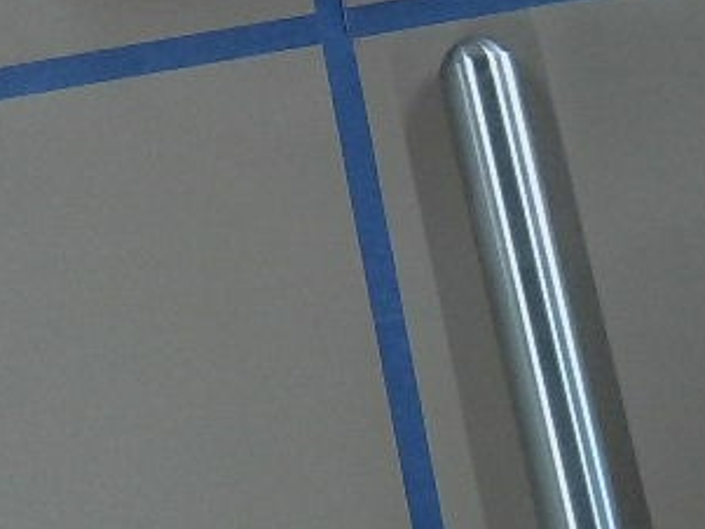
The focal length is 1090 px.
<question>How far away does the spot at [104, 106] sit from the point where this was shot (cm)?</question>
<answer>33.9 centimetres</answer>
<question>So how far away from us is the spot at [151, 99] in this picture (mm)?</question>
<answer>339 millimetres</answer>
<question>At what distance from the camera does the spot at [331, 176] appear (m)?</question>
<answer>0.342 metres</answer>
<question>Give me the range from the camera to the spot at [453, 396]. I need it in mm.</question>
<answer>343 millimetres</answer>
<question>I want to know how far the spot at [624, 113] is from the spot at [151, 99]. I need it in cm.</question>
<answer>14.9 centimetres</answer>
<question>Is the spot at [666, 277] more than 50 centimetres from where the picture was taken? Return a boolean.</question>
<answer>false</answer>
